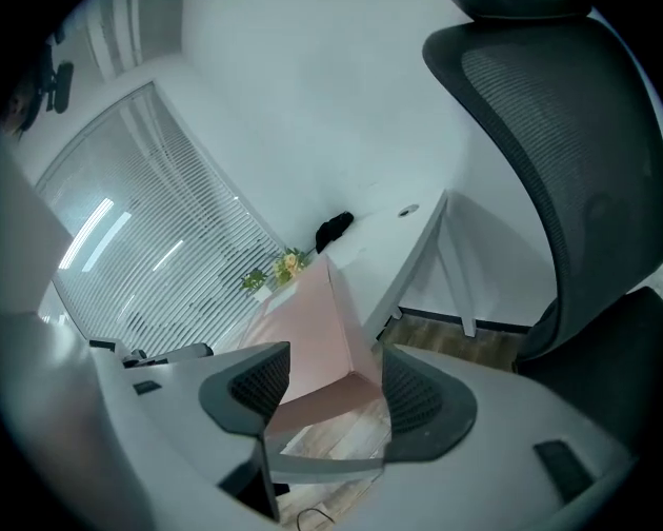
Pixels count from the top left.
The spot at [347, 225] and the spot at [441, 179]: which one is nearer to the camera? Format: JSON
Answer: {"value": "spot at [441, 179]"}
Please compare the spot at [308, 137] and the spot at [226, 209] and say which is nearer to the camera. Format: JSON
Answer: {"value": "spot at [308, 137]"}
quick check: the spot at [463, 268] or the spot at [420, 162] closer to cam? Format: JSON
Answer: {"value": "spot at [420, 162]"}
